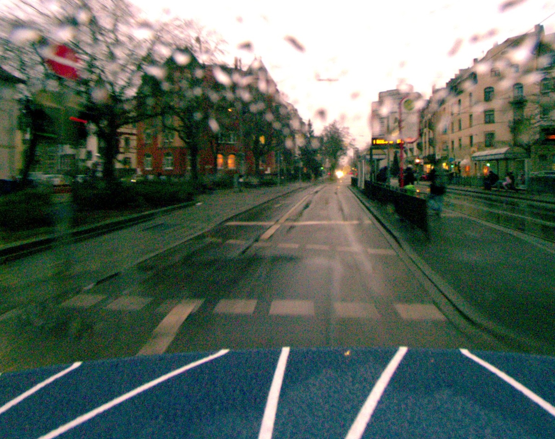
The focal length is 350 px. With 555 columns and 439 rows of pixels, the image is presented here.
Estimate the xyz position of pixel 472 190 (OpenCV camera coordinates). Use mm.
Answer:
(16710, -2540, 29210)

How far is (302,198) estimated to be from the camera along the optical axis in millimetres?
23852

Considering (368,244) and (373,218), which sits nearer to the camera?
(368,244)

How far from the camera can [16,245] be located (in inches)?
322

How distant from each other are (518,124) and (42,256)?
54.1 m

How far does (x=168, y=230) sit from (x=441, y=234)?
25.7ft

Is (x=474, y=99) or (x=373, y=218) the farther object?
(x=474, y=99)

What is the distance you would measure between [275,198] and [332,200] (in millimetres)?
3560

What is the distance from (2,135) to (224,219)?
29936 millimetres

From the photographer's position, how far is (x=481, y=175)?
48.8m

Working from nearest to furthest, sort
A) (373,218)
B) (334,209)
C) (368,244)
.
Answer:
(368,244) < (373,218) < (334,209)

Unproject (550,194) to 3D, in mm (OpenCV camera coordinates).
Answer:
(14847, -1405, 18482)

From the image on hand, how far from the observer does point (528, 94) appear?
150 feet

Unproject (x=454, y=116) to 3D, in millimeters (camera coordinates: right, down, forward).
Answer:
(32588, -19038, 61328)

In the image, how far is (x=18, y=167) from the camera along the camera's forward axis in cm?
3247

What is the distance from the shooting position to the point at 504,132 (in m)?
48.7

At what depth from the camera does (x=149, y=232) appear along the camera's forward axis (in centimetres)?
1048

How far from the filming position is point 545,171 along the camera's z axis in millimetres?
46129

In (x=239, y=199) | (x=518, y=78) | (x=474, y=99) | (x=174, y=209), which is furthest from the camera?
(x=474, y=99)

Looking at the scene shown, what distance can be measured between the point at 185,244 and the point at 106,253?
5.89 feet

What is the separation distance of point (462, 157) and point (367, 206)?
51234 millimetres

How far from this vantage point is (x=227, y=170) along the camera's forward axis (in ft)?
176
